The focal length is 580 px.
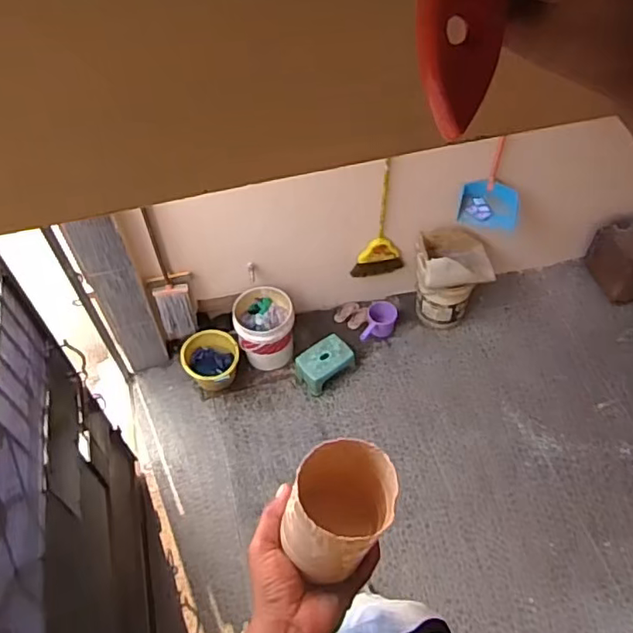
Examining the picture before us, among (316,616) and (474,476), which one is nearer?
(316,616)

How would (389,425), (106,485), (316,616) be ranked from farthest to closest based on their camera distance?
1. (389,425)
2. (106,485)
3. (316,616)

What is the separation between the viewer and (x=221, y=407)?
283.0 cm

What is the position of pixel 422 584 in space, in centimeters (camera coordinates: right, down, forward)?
(42.8, 107.8, 232.6)

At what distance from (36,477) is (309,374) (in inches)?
58.59

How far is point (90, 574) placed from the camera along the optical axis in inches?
68.53

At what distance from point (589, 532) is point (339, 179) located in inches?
76.86

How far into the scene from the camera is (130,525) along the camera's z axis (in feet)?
7.80

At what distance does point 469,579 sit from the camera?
91.29 inches

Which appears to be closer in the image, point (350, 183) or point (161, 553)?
point (161, 553)

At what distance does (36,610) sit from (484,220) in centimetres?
228.0

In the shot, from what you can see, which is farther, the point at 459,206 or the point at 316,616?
the point at 459,206

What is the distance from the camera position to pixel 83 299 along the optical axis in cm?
264.0

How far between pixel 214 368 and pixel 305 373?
1.477 ft

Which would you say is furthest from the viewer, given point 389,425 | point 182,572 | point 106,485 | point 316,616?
point 389,425

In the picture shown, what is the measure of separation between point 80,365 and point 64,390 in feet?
0.57

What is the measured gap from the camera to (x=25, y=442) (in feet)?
5.02

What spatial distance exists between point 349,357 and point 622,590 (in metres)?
1.50

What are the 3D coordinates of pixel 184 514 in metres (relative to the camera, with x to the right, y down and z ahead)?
(-0.584, 0.875, 2.562)

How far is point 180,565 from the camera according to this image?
7.992ft

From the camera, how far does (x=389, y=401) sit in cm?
287.4

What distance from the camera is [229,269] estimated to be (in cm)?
288.1

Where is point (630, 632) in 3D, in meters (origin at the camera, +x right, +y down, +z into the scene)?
(1.196, 1.205, 2.206)
